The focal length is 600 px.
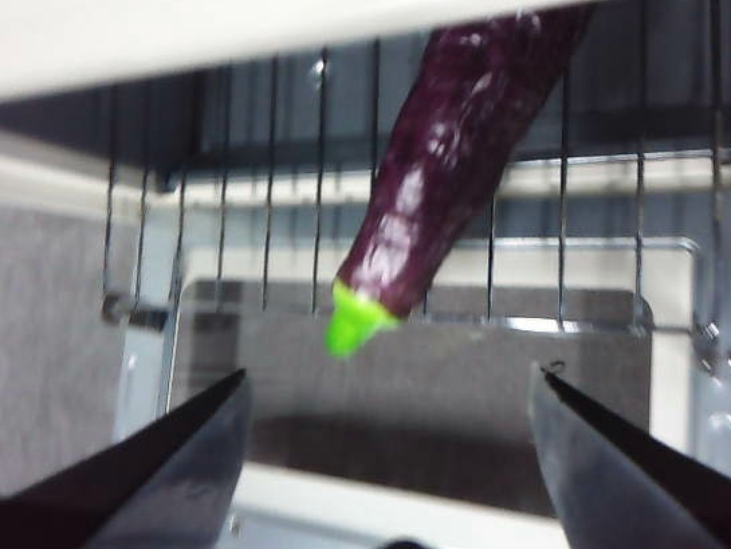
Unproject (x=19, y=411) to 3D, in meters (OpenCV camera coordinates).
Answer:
(-0.230, 0.091, 0.419)

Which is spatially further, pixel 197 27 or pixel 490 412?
pixel 490 412

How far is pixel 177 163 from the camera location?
309 millimetres

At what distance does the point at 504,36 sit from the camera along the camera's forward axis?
0.16 m

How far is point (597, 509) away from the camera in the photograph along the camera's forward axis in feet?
0.33

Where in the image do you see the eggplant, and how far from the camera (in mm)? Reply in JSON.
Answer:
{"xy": [460, 149], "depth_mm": 168}

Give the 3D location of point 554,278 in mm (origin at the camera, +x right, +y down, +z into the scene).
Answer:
(74, 2, 234)

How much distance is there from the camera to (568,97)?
21.6cm

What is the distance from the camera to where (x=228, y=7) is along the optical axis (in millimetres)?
89

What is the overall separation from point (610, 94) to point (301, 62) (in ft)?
0.48

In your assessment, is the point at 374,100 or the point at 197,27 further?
the point at 374,100

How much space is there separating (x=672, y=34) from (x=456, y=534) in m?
0.20

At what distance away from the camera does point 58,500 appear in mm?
78

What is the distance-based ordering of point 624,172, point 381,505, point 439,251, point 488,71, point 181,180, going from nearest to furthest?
point 488,71
point 439,251
point 624,172
point 381,505
point 181,180

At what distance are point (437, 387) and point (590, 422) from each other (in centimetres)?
18.3

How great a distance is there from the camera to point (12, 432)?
42.0 cm

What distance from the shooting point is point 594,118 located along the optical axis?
0.22m

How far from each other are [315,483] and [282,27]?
0.22m
